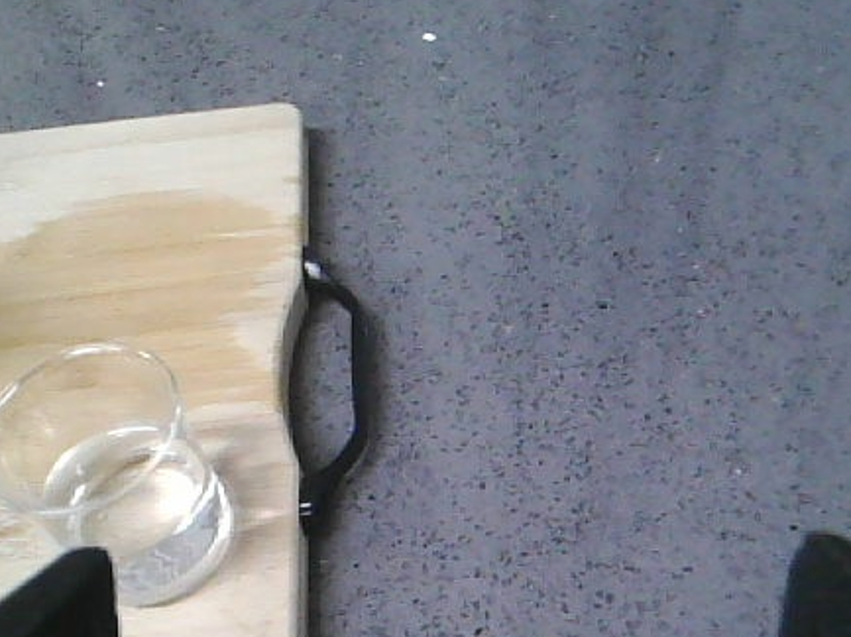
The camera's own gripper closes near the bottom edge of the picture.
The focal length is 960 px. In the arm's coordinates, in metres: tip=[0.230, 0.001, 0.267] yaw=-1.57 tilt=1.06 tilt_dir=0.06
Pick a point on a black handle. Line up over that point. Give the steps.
Black handle: pixel (331, 398)
Going straight down, the gripper lands: below the picture
Error right in the picture ≈ -0.059 m
Error up in the picture ≈ 0.147 m
Picture right, in the arm's axes = (cos(yaw), sin(yaw)) = (cos(-1.57), sin(-1.57)) = (0.001, -1.000)
Picture up, in the arm's axes = (-sin(yaw), cos(yaw)) = (1.000, 0.001)
Move = error right * picture right + error up * picture up = -0.059 * (0.001, -1.000) + 0.147 * (1.000, 0.001) = (0.147, 0.059) m
Goal = tip + move = (0.230, 0.001) + (0.147, 0.059) = (0.377, 0.060) m
Length of the move = sqrt(0.147^2 + 0.059^2) = 0.158 m
Already lined up (within 0.02 m)? 0.158 >= 0.02, so no
